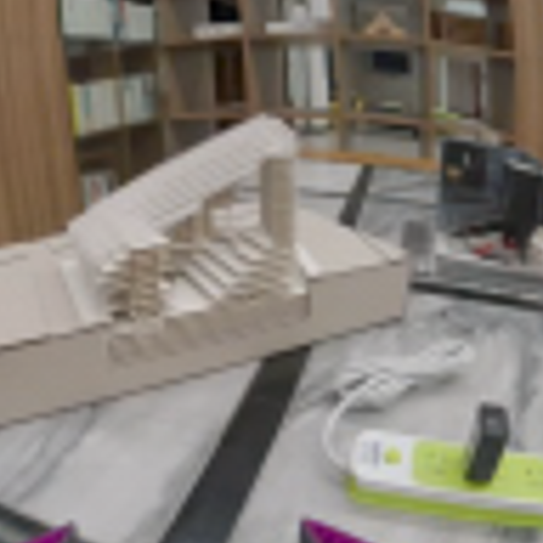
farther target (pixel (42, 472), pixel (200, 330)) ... pixel (200, 330)
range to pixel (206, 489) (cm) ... 37.5
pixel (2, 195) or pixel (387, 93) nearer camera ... pixel (2, 195)
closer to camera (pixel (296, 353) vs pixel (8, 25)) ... pixel (296, 353)
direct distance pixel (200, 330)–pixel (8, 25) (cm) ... 185.5
